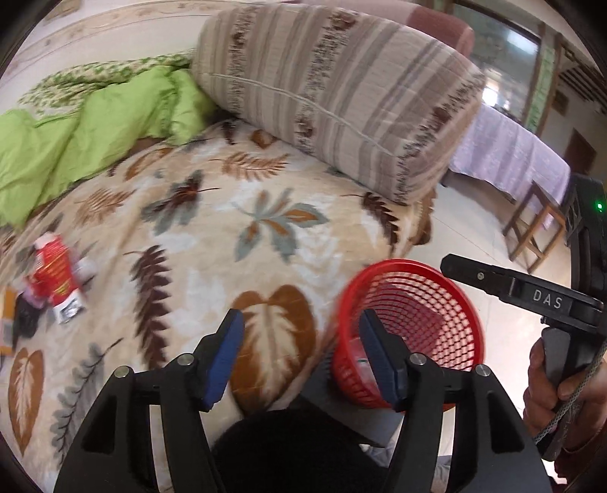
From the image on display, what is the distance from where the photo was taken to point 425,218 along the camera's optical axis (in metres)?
0.550

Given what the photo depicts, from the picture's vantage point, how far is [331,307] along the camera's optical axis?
0.878ft

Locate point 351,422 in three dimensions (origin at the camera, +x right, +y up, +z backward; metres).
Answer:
(0.079, -0.273, -0.296)

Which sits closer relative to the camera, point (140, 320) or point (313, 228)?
point (140, 320)

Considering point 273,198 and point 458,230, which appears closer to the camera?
point 273,198

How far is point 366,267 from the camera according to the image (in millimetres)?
316

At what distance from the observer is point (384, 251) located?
0.351m

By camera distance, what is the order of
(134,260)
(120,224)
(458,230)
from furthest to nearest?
(458,230) → (120,224) → (134,260)

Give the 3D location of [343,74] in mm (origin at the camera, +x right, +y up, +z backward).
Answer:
(75, 322, -325)

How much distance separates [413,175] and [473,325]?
0.249m

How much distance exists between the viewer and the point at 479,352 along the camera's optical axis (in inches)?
8.54

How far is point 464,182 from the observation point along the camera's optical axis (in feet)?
5.520

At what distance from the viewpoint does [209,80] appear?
1.656 feet

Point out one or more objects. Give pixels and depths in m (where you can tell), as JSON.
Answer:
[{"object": "wooden stool", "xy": [539, 228]}, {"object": "leaf-print blanket", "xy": [243, 235], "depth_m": 0.313}, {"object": "red packet", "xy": [55, 275]}, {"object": "large striped cushion", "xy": [334, 91], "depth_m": 0.355}, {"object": "green quilt", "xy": [95, 125]}]

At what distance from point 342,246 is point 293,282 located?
96 millimetres

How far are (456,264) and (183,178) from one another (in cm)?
46.3

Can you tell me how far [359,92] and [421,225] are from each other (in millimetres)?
371

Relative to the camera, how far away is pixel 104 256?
25.2cm
